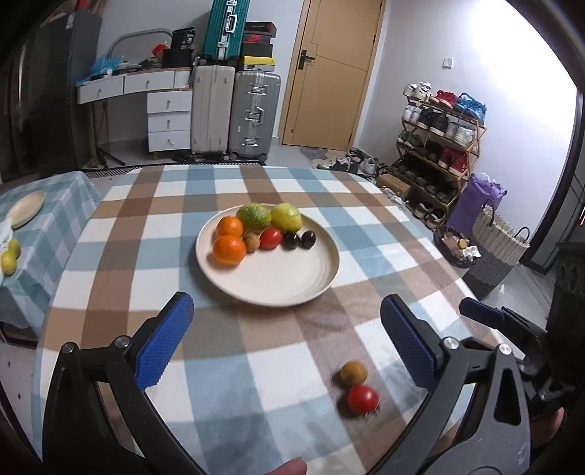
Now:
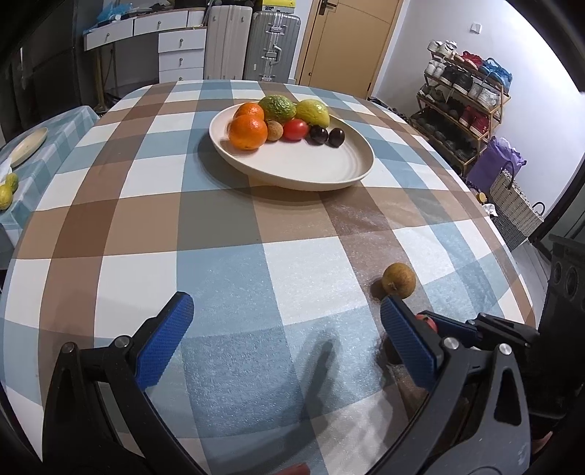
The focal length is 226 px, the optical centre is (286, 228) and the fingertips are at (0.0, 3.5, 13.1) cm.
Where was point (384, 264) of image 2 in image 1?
[344, 359]
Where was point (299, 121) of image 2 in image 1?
[273, 230]
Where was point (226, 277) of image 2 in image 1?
[220, 381]
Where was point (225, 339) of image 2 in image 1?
[224, 422]
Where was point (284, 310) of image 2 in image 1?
[265, 402]
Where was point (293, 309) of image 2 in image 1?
[272, 400]
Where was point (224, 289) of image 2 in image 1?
[219, 390]
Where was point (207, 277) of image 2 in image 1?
[208, 380]
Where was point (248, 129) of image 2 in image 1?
[228, 250]
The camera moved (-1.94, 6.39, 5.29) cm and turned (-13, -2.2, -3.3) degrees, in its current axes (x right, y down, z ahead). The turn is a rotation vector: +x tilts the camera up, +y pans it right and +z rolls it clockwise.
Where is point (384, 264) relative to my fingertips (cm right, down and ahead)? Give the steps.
Match in image 1: (344, 359)
Lens distortion: large, but it mostly cancels out here
Corrected for the turn = (344, 359) rotated by (13, 2.2, 3.3) degrees = (342, 301)
Shift in x = 342 − 384 = -42 px
Pixels from centre = 342 − 286 = 56 px
Depth = (focal length × move right − pixels from centre × move ahead) ÷ shift = (226 × (-1.94) − 56 × 5.29) ÷ (-42) = (-438.44 − 296.24) ÷ (-42) = -734.68 ÷ (-42) = 17.5 cm
Right of the camera ≈ 8.2 cm
Down from the camera ≈ 3.0 cm
From the fingertips = (right, down, depth) − fingertips = (8.2, 3.0, 17.5) − (0.0, 3.5, 13.1) = (8.2, -0.5, 4.4) cm
If I closed now, would that point be between the fingertips? no
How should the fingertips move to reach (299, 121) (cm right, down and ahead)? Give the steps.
Match in image 1: (273, 230)
Lens distortion: too large to triangulate
Depth by eye ≈ 25.5 cm
Right of the camera ≈ 1.5 cm
Down from the camera ≈ -13.3 cm
From the fingertips = (right, down, depth) − fingertips = (1.5, -13.3, 25.5) − (0.0, 3.5, 13.1) = (1.5, -16.8, 12.4) cm
If I closed now, would that point be between the fingertips? no
